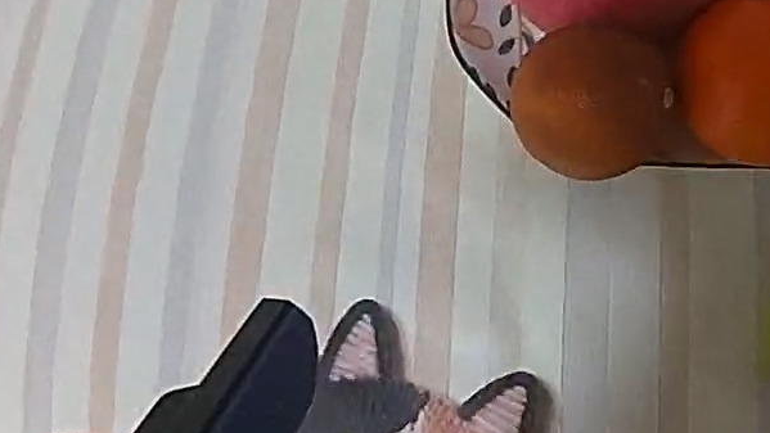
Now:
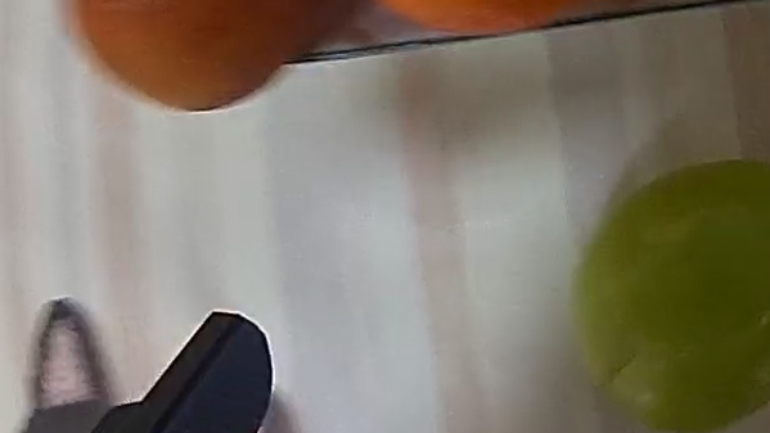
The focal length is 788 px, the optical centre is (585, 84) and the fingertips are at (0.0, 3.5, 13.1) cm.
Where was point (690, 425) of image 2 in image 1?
out of view
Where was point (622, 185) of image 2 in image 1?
out of view
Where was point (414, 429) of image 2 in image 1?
[636, 414]
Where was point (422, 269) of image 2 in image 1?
[661, 307]
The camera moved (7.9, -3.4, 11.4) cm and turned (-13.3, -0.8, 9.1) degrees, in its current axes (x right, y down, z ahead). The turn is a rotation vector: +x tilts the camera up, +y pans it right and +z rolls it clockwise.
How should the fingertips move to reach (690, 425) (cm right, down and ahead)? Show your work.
Same point in image 1: out of view, so can't triangulate
Depth ≈ 13.8 cm
Right of the camera ≈ 2.0 cm
Down from the camera ≈ 6.4 cm
From the fingertips = (right, down, depth) - fingertips = (2.0, 6.4, 13.8) - (0.0, 3.5, 13.1) = (2.0, 2.9, 0.7) cm
Is that point where the fingertips would close? no
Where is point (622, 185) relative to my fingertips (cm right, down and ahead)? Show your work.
Same point in image 1: out of view, so can't triangulate
Depth ≈ 18.4 cm
Right of the camera = (x - centre x) · depth / focal length = (622 - 585) · 18.4 / 788 = 0.9 cm
Down from the camera = (y - centre y) · depth / focal length = (185 - 84) · 18.4 / 788 = 2.4 cm
From the fingertips = (right, down, depth) - fingertips = (0.9, 2.4, 18.4) - (0.0, 3.5, 13.1) = (0.9, -1.1, 5.3) cm
Is that point where the fingertips would close? no
